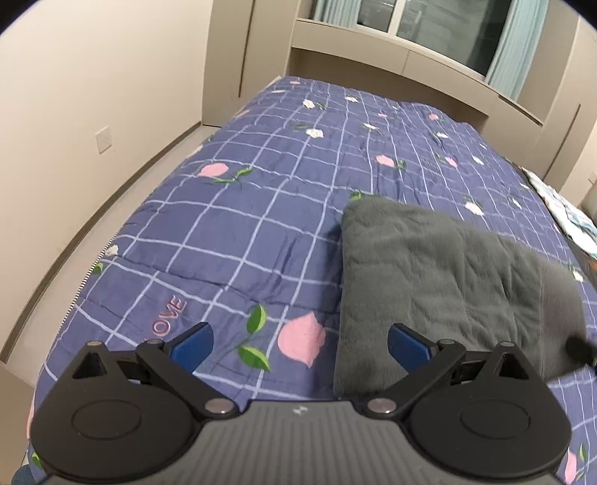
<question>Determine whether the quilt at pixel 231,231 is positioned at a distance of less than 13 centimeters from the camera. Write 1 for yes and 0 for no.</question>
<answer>0</answer>
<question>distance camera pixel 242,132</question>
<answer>50.9 centimeters</answer>
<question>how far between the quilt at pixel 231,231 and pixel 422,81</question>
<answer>165.3 centimeters</answer>
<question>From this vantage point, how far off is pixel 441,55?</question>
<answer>161.8 centimeters</answer>
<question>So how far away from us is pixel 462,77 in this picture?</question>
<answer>120.8 centimeters</answer>
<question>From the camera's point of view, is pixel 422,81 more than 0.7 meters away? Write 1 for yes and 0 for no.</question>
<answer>1</answer>
